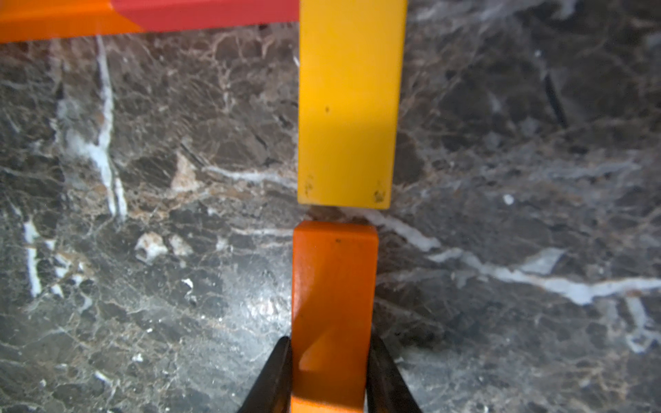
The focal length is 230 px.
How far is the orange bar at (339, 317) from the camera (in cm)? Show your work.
Actual size ~ 2.8 cm
Edge pixels: (292, 316), (371, 318)
Apparent size = sqrt((371 - 292)**2 + (318 - 316)**2) = 79 px
Depth = focal length * actual size / apparent size = 230 * 2.8 / 79 = 8.2 cm
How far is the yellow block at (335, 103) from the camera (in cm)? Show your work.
Actual size ~ 2.9 cm
Edge pixels: (299, 103), (398, 104)
Apparent size = sqrt((398 - 299)**2 + (104 - 103)**2) = 99 px
Depth = focal length * actual size / apparent size = 230 * 2.9 / 99 = 6.7 cm
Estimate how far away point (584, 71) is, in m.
0.070
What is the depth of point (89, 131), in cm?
9.8
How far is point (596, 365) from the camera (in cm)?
8.5
